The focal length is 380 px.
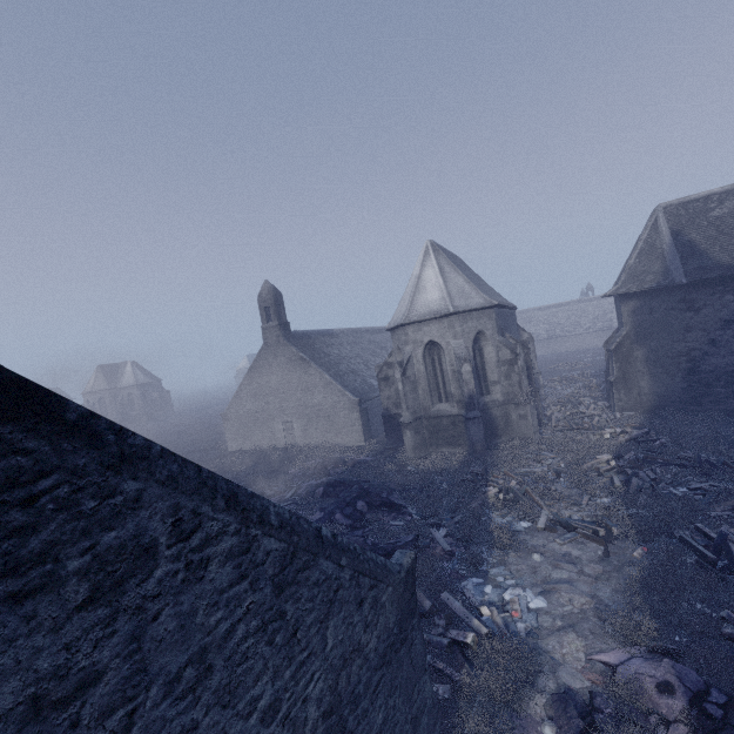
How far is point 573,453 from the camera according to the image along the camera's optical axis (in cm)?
1623

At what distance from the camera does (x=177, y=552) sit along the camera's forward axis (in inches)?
106

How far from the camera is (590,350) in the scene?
62.1 meters

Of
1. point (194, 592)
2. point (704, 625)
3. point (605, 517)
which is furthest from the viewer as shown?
point (605, 517)

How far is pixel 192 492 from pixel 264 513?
0.81m

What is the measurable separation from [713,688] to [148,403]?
3128 inches

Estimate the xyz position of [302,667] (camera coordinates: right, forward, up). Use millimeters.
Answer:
(-606, 3525, -2827)

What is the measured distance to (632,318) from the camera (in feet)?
70.9

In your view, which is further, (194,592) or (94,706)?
(194,592)

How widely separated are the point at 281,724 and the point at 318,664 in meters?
0.55

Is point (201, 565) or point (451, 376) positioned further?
point (451, 376)

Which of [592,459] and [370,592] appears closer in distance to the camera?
[370,592]

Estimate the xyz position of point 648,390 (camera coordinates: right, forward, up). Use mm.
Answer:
(16161, 21467, -1369)

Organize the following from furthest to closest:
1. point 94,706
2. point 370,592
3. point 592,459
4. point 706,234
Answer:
point 706,234 → point 592,459 → point 370,592 → point 94,706

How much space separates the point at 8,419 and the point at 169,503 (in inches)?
42.8

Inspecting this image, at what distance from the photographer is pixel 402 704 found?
192 inches

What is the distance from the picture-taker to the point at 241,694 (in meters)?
2.96

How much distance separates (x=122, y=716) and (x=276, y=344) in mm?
27750

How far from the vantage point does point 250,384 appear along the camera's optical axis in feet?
101

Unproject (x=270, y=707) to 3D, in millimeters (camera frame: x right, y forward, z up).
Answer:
(-815, 3176, -2885)

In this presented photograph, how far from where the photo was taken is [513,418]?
799 inches

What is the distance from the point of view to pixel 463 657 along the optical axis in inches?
285

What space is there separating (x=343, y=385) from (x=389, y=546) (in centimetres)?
1734
